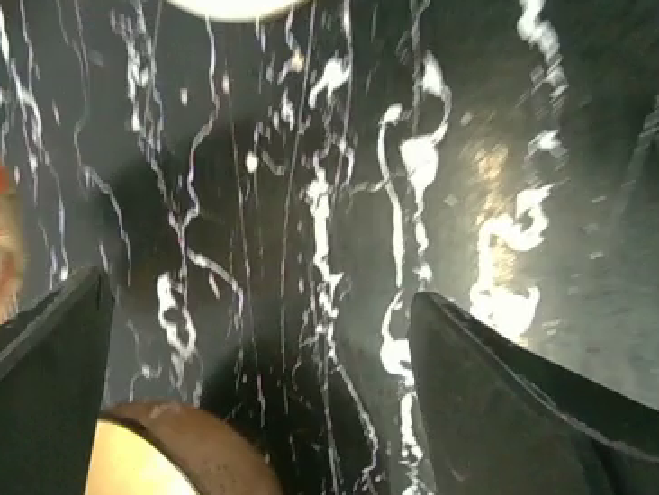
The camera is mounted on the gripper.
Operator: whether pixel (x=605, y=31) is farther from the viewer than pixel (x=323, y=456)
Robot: no
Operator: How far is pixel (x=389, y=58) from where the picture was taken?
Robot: Approximately 25.7 centimeters.
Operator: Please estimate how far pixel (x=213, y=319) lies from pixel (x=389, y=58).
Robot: I'd say 15.2 centimeters.
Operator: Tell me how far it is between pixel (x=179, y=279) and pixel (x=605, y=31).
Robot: Somewhere around 21.9 centimeters.
